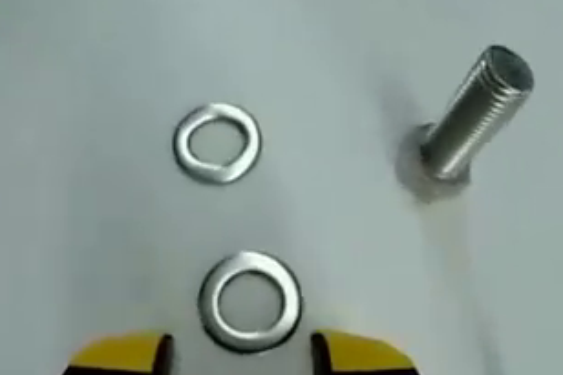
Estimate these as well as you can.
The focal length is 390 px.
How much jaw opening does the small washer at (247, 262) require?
3.5 cm
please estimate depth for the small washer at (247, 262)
13.5 cm
